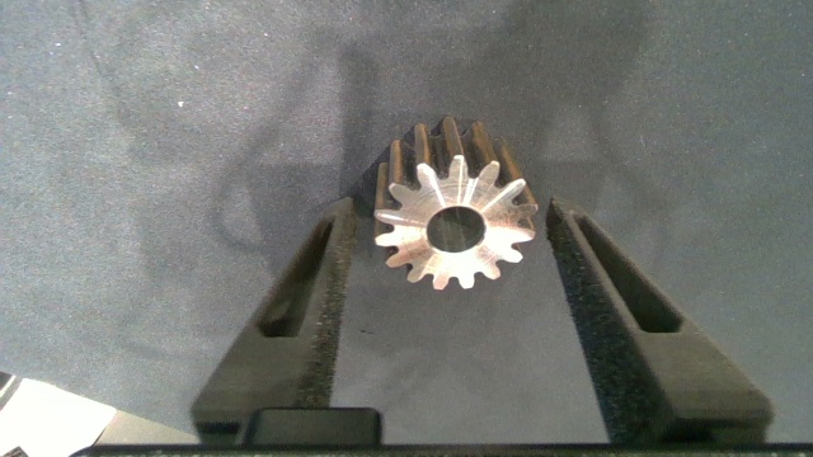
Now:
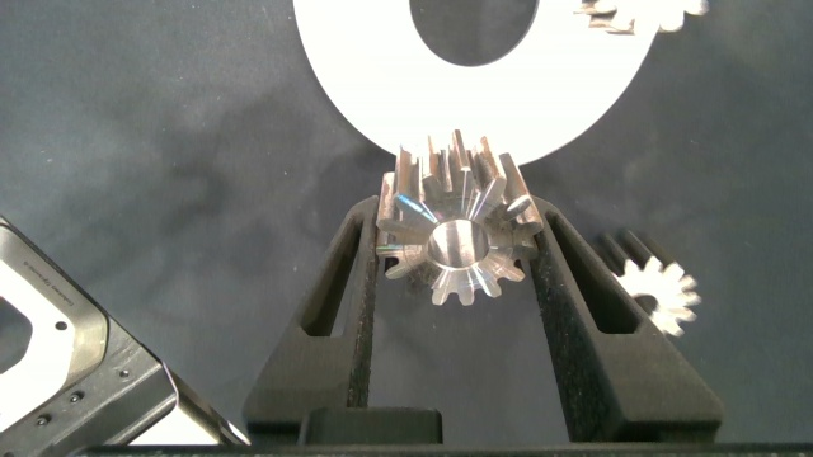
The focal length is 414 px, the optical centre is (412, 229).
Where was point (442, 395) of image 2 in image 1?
[292, 251]
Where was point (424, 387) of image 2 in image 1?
[254, 246]
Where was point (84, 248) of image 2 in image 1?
out of view
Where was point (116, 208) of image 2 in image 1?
out of view
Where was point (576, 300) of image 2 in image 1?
on the gripper
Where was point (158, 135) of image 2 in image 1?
out of view
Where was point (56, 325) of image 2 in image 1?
out of view
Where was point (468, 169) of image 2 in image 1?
moved
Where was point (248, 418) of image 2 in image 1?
on the gripper
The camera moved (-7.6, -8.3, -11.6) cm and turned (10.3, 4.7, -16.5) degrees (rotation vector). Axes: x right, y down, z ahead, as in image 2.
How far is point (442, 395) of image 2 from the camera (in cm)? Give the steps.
Match in image 1: (292, 251)
Lens distortion: small
Without the rotation = (292, 251) rotated by (-10.3, -4.7, 16.5) degrees = (240, 286)
Shift in x = 240 - 442 = -202 px
Pixels from centre = 240 - 412 = -172 px
Depth = (focal length * move right - pixels from centre * move ahead) / shift = (414 * (-7.6) - (-172) * (-11.6)) / (-202) = (-3146.4 - 1995.2) / (-202) = -5141.6 / (-202) = 25.5 cm
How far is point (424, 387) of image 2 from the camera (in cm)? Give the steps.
Match in image 1: (254, 246)
Lens distortion: small
Without the rotation = (254, 246) rotated by (-10.3, -4.7, 16.5) degrees = (202, 269)
Shift in x = 202 - 424 = -222 px
Pixels from centre = 202 - 412 = -210 px
Depth = (focal length * move right - pixels from centre * move ahead) / shift = (414 * (-7.6) - (-210) * (-11.6)) / (-222) = (-3146.4 - 2436) / (-222) = -5582.4 / (-222) = 25.1 cm
